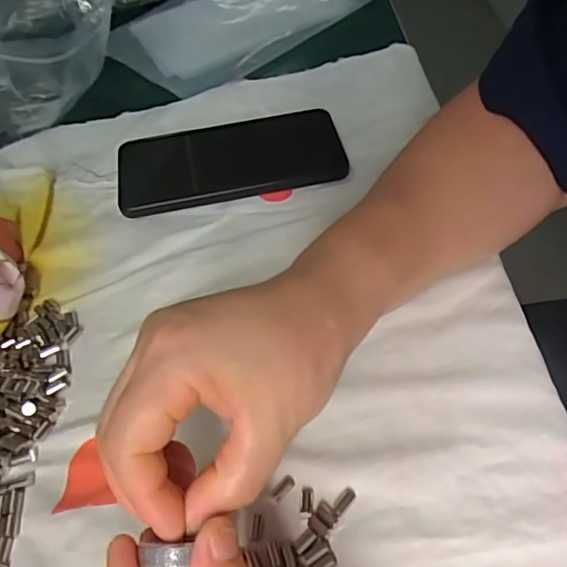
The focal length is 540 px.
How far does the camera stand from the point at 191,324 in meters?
0.190

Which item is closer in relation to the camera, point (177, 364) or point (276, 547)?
point (177, 364)

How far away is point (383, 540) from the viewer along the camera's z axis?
0.233 metres

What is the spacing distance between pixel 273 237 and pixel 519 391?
178 mm

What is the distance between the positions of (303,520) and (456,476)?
0.240 ft

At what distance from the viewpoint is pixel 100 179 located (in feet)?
1.395

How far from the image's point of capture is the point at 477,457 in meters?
0.248

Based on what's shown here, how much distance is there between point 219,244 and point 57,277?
0.110m

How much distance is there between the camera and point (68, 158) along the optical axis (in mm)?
451

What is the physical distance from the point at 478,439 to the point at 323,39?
43.5 centimetres

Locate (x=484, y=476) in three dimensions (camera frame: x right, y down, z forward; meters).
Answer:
(0.093, 0.089, 0.243)

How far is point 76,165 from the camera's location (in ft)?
1.448

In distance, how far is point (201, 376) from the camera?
184 millimetres

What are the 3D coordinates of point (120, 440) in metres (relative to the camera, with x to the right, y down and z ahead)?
(-0.054, 0.052, 0.182)

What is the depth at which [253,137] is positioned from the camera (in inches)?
16.78

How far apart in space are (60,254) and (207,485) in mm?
246

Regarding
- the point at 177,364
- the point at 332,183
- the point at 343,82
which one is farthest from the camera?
the point at 343,82

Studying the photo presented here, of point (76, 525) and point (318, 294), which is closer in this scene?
point (318, 294)

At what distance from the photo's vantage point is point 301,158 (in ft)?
1.379

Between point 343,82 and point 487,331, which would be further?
point 343,82

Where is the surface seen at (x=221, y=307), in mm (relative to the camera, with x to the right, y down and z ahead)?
(-22, 9, 198)

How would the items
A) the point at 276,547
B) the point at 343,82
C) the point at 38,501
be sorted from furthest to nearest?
the point at 343,82 > the point at 38,501 > the point at 276,547

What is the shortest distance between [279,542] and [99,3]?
0.411 metres
